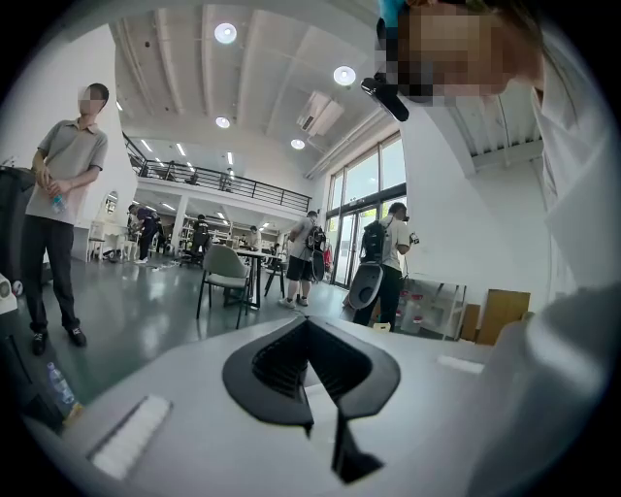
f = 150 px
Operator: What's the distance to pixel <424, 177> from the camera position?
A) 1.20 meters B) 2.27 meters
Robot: B) 2.27 meters
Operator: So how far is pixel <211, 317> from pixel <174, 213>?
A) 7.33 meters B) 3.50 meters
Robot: A) 7.33 meters
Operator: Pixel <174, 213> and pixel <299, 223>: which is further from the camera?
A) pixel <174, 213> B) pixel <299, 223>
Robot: A) pixel <174, 213>
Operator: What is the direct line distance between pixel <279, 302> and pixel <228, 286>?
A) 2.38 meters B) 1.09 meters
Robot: B) 1.09 meters
